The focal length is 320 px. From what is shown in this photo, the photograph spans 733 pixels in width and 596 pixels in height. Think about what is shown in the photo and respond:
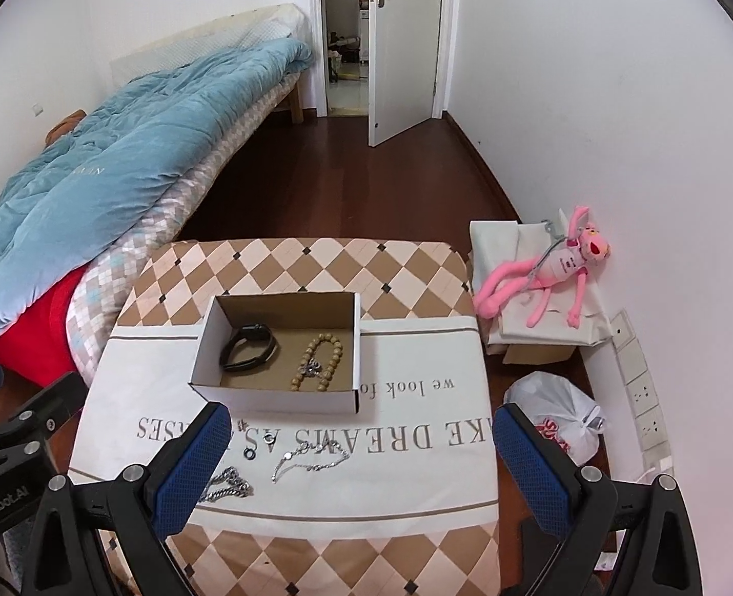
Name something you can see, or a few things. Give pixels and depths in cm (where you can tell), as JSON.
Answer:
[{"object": "thin silver chain", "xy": [312, 456]}, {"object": "beaded bracelet", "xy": [320, 359]}, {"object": "white printed cloth", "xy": [415, 469], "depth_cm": 30.0}, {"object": "diamond-patterned bench", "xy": [312, 264], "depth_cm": 48.5}, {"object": "black watch", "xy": [251, 349], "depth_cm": 38.8}, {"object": "open cardboard box", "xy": [277, 402], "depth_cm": 31.3}]

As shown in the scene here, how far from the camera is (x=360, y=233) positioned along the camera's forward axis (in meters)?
1.223

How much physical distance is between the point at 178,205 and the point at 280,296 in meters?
0.496

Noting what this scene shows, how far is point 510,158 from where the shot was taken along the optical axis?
119.0cm

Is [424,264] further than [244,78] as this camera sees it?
No

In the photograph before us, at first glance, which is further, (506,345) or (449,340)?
(506,345)

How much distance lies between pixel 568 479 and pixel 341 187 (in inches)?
58.82

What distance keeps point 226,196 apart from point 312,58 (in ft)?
3.526

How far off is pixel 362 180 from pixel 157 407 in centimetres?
137.1

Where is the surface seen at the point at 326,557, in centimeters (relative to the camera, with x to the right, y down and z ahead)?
(-3.9, 26.0, 23.7)

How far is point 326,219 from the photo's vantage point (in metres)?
1.274

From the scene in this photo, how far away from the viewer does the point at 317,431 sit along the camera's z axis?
1.072ft

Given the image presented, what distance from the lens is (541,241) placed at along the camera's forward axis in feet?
2.854

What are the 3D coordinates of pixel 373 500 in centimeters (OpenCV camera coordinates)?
(0.9, 20.8, 27.9)

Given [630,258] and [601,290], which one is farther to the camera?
[601,290]

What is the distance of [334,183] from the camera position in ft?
4.775

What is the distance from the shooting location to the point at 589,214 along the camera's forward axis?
71.6cm

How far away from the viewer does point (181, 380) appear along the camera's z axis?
14.04 inches
